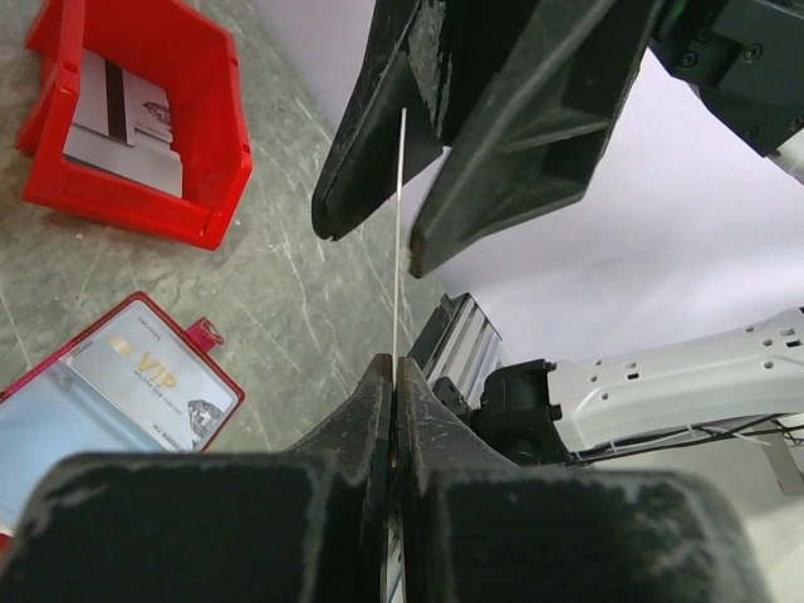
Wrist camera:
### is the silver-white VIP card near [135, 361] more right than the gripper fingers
No.

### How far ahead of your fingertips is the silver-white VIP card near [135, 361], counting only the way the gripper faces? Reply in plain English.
About 0.079 meters along the axis.

